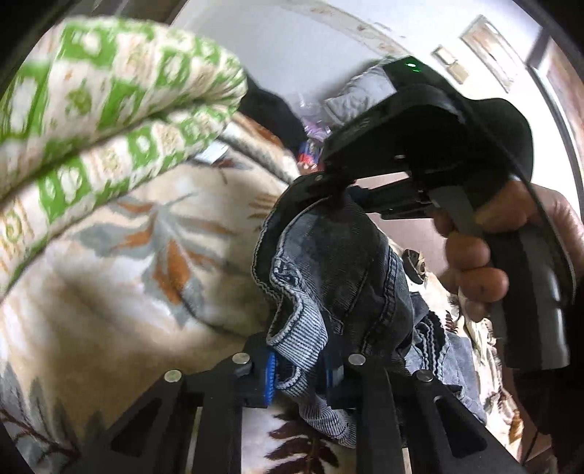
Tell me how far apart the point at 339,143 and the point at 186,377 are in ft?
0.443

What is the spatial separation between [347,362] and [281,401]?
0.230 ft

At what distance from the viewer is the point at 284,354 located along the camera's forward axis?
8.6cm

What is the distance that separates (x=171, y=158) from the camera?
0.202 metres

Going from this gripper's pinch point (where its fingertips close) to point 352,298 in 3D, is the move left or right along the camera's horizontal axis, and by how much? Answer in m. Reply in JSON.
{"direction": "right", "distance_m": 0.037}

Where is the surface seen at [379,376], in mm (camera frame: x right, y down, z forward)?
(29, 42, 66)

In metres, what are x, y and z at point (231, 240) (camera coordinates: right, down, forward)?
(-0.059, -0.015, 0.203)

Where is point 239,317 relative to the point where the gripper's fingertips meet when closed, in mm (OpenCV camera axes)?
(-38, 8, 19)

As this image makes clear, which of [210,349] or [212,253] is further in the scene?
[212,253]

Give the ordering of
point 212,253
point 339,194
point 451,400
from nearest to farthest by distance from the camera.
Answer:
point 451,400
point 339,194
point 212,253

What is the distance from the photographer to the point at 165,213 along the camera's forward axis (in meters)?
0.170

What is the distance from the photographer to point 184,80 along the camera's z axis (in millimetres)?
132

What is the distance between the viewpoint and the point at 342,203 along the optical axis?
0.151 meters

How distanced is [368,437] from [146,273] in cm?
14.7

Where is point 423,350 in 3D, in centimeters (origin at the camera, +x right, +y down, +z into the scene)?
(17.6, 12.8, 25.0)

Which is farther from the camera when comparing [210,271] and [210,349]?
[210,271]

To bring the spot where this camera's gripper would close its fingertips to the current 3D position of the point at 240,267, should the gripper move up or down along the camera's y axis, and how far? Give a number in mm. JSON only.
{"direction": "up", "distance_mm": 25}

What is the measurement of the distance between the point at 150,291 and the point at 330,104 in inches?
21.43

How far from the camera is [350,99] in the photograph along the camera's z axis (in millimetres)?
434

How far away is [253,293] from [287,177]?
268mm

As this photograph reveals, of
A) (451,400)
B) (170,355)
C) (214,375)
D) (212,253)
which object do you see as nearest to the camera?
(451,400)

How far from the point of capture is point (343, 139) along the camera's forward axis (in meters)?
0.111

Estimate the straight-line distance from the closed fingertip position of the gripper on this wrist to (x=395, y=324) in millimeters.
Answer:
70

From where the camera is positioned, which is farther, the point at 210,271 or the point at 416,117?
the point at 210,271

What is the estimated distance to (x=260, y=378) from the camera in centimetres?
7.3

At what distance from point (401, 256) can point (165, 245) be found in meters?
0.487

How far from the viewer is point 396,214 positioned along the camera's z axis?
18.6 centimetres
